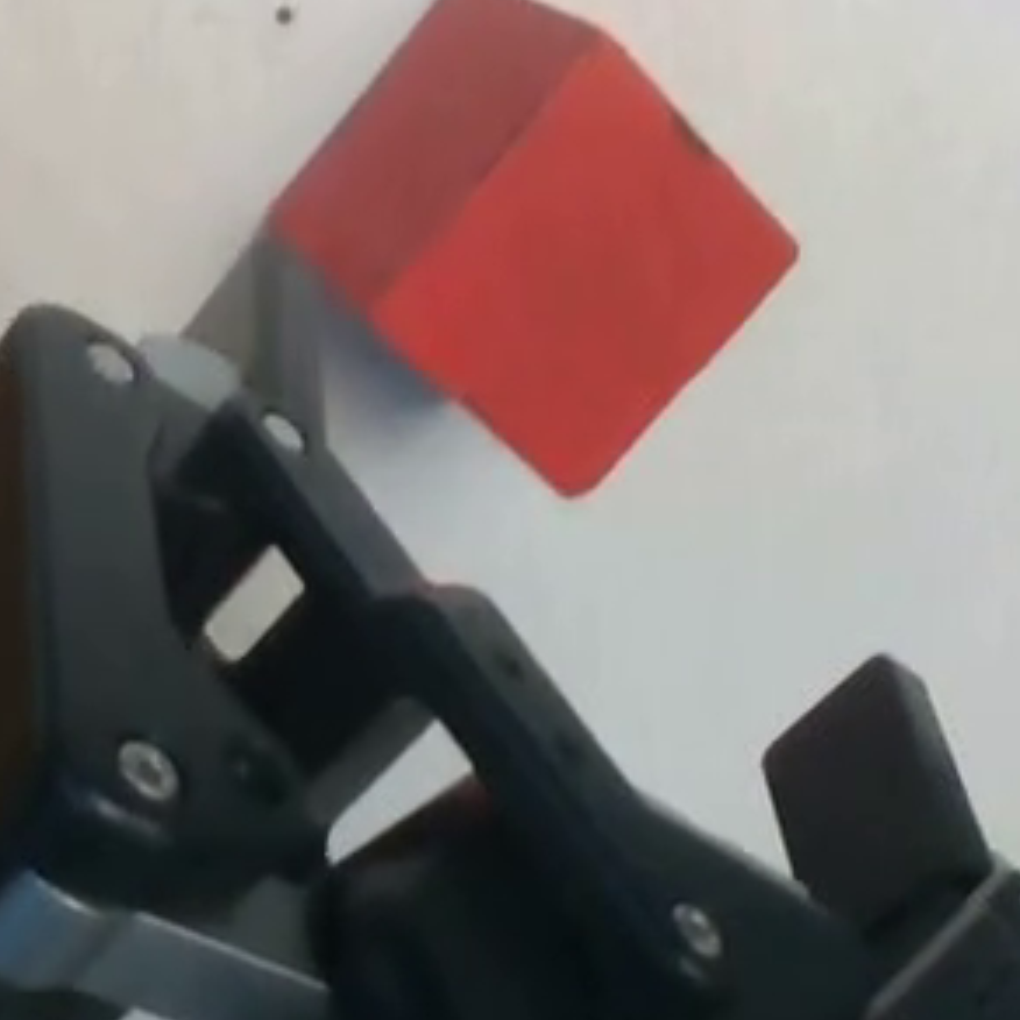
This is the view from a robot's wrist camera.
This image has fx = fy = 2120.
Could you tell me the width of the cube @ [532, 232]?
~0.066 m
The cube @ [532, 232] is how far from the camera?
~0.300 m
